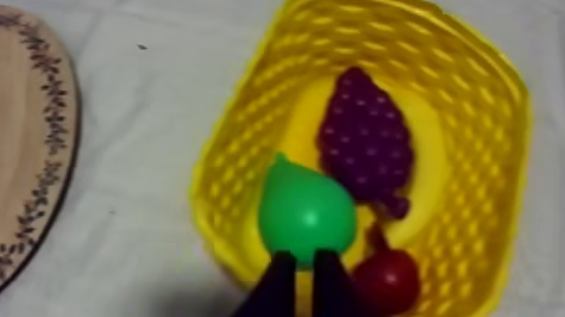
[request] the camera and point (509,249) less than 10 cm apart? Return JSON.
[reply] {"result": false}
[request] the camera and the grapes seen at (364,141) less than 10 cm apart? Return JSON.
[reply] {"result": false}
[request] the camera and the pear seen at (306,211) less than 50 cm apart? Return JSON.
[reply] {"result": true}
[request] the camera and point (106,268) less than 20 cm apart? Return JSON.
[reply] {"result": false}
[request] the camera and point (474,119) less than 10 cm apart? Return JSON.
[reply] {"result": false}
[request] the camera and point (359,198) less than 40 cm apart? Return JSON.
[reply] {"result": true}
